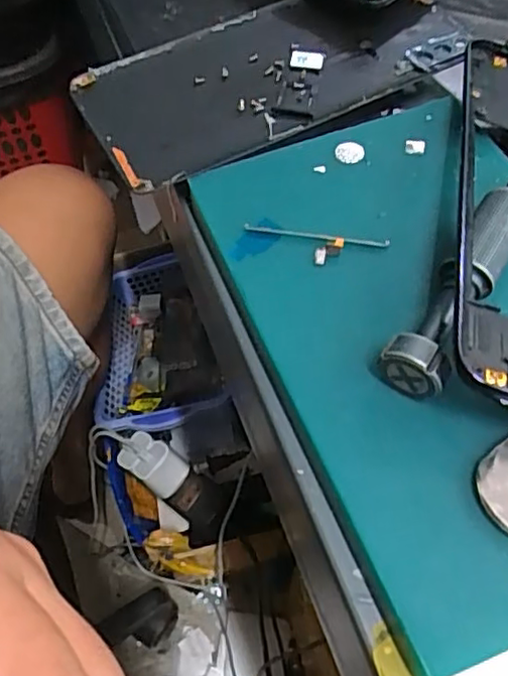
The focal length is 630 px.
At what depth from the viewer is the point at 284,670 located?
793mm

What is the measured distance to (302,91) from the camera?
0.784 feet

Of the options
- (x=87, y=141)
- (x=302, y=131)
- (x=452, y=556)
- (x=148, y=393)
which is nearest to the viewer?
(x=452, y=556)

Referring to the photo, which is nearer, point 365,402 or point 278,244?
point 365,402

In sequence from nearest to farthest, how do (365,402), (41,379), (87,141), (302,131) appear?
(365,402), (302,131), (41,379), (87,141)

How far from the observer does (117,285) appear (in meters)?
0.800

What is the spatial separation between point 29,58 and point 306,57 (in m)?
0.713

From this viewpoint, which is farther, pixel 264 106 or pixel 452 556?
pixel 264 106

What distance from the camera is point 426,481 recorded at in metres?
0.165

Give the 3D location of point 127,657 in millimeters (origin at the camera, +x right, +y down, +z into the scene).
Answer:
(-159, 398, 798)

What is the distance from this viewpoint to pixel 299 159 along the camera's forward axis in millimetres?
221

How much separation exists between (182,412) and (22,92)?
553 mm

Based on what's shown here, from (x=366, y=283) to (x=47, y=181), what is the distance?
376mm

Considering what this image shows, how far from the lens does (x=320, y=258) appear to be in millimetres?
199

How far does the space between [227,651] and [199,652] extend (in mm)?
35

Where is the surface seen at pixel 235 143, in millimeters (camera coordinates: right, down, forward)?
(-7, -71, 225)

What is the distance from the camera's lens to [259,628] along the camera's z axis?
0.822 metres

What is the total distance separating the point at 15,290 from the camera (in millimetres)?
461

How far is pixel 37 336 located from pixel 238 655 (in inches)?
21.29

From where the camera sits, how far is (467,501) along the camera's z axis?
162 millimetres

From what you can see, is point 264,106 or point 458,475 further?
point 264,106

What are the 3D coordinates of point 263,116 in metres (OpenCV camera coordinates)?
(0.003, -0.083, 0.230)

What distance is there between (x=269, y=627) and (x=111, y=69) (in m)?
0.749
